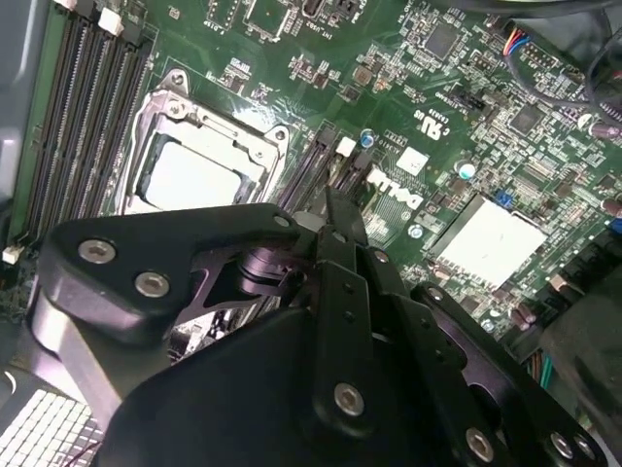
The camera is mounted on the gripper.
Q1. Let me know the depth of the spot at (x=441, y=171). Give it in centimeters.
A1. Looks like 20.4 cm.

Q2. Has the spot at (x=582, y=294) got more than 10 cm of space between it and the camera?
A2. Yes

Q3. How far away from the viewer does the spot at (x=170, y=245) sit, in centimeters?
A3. That's 8.4 cm.

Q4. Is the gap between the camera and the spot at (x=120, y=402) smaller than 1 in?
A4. No

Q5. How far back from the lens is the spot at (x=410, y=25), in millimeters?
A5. It's 172 mm away.

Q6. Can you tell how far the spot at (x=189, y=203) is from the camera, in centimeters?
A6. I'd say 21.1 cm.

